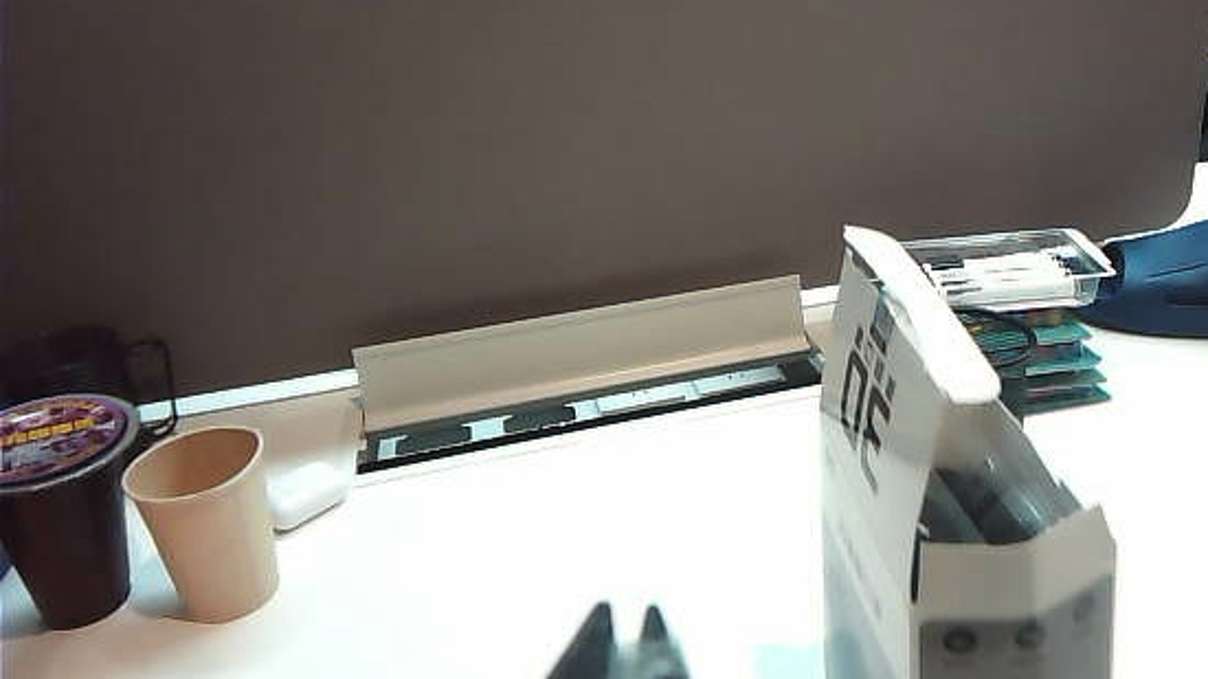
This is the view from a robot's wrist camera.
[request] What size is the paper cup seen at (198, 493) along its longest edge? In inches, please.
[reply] Around 4.3 inches, longest side.
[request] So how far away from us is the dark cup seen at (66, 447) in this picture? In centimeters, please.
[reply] 55.5 centimeters or so.
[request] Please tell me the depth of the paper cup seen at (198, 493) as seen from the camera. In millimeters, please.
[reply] It's 539 millimeters away.
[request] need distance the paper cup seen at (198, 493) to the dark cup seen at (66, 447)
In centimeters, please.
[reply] It comes to 8.6 centimeters.
